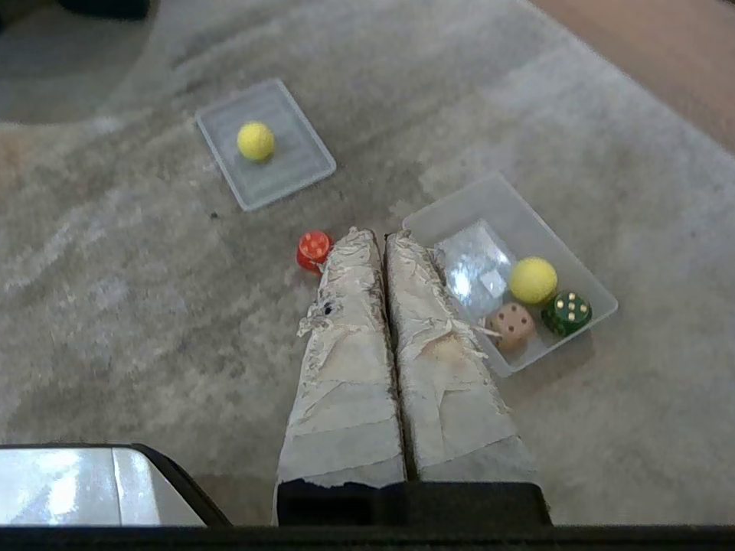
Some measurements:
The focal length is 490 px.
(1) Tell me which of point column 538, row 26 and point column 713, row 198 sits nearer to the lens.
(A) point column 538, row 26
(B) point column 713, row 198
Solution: B
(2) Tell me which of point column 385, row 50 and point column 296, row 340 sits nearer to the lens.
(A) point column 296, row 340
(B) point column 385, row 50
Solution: A
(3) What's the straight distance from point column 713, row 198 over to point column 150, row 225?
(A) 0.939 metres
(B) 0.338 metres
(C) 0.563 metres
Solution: A
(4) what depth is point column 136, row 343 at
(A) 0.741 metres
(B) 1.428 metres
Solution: A
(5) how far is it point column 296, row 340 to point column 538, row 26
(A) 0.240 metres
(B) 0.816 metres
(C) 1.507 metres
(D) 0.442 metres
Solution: B
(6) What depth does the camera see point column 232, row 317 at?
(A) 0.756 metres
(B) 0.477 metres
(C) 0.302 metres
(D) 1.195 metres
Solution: A
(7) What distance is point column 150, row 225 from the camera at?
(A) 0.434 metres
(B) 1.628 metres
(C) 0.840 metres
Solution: C
